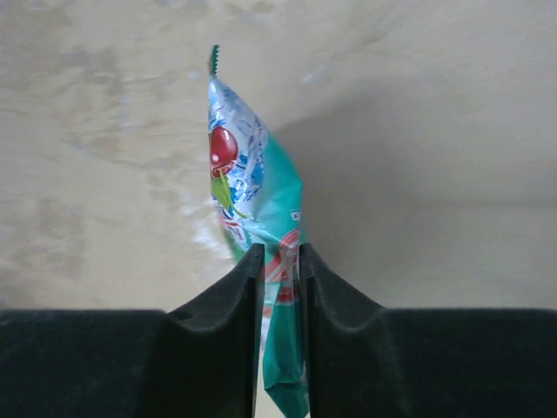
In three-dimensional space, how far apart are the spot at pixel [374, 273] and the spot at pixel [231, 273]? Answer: about 14.8 centimetres
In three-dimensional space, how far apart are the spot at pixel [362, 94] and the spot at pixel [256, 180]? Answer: about 13.1 centimetres
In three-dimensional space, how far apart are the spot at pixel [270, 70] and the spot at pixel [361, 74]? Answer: about 6.7 centimetres
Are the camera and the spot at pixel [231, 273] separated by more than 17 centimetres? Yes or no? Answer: no
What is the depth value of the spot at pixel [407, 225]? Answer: about 22.1 centimetres
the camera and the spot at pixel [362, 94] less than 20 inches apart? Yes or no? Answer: yes
